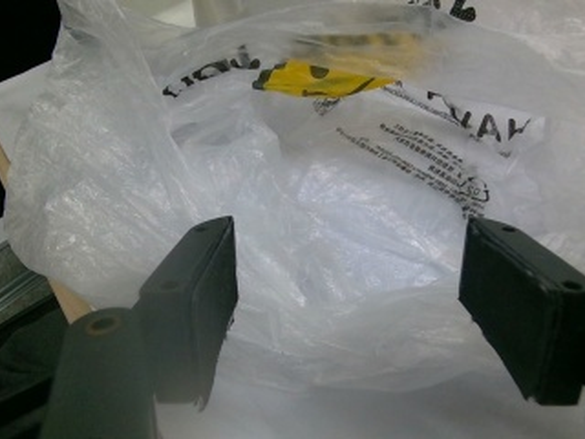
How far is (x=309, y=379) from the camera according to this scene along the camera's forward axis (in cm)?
15.4

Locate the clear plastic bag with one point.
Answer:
(357, 209)

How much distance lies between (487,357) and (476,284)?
65mm

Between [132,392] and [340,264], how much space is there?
0.443 feet

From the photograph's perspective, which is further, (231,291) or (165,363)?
(231,291)

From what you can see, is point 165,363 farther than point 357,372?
No

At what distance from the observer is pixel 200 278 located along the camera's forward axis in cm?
7.3

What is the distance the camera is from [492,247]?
0.270ft

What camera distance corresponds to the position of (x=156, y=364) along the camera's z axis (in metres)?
0.070

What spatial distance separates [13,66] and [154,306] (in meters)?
1.370

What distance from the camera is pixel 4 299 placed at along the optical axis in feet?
4.209

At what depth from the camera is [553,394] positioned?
0.222ft

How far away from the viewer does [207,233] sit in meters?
0.090

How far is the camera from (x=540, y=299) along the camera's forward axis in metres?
0.067

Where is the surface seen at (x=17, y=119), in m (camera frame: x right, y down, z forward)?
(-0.274, -0.099, 0.408)

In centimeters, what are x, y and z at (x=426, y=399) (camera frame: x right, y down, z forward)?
(4.9, 6.5, 14.1)

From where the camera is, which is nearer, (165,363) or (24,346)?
(165,363)
